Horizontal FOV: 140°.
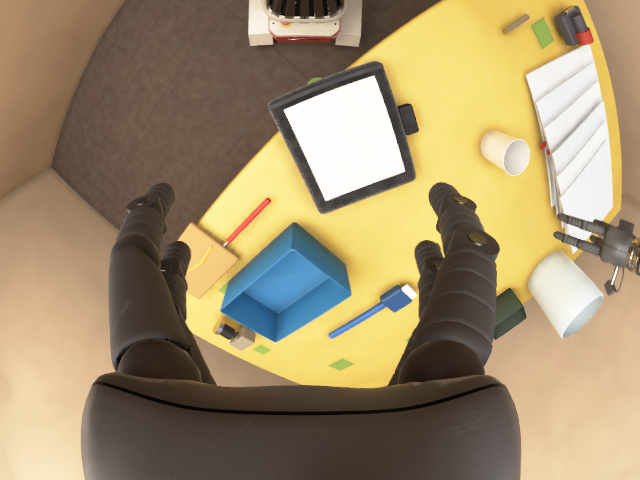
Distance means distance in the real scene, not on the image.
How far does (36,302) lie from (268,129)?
155.9 centimetres

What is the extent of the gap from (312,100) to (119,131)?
1.36m

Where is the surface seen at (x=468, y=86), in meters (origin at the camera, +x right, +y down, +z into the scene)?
(0.371, -0.384, 0.504)

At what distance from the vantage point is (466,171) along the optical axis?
63.5 centimetres

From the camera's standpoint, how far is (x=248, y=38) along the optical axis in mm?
950

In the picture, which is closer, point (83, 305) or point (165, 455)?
point (165, 455)

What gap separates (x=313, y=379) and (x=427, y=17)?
1.49m

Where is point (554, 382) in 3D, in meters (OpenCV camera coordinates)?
(1.389, 0.844, 0.942)

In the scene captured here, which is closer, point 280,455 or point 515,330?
point 280,455

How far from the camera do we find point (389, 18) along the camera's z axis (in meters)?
0.91

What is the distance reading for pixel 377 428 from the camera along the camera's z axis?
27 mm

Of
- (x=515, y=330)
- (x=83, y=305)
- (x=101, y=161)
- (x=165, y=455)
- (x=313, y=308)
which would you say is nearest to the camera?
(x=165, y=455)

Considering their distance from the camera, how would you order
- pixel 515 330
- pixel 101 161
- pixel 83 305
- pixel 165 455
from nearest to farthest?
pixel 165 455, pixel 83 305, pixel 101 161, pixel 515 330

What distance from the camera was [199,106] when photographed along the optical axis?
111.7 centimetres

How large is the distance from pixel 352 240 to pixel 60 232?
5.675 feet

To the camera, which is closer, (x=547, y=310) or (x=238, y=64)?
(x=547, y=310)

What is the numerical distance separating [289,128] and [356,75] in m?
0.18

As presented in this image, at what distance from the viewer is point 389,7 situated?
878mm

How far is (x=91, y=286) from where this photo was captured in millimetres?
1102

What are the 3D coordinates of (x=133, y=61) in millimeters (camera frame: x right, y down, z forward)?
(-991, -949, 913)

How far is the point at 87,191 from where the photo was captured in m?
1.29

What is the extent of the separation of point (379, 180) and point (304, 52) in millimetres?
884

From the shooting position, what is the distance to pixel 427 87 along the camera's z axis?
51.2cm
